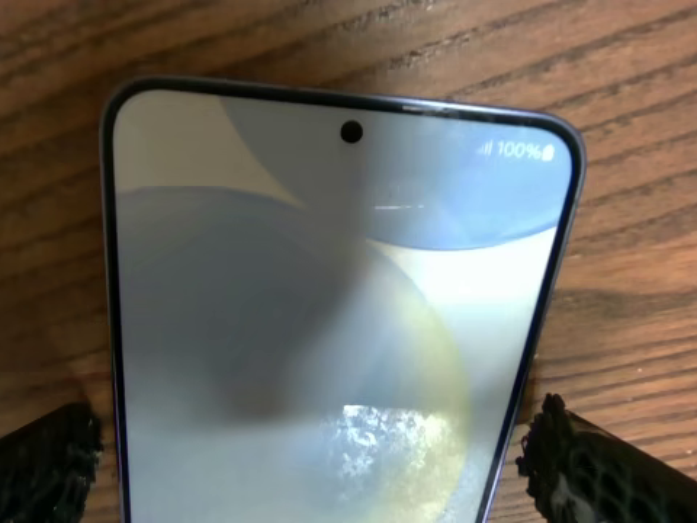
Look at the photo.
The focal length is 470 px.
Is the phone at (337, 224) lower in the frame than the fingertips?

No.

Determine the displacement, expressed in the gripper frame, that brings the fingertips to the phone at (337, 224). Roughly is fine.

Right 0 cm, up 4 cm and forward 1 cm.

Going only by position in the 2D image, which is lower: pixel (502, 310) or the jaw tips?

The jaw tips.

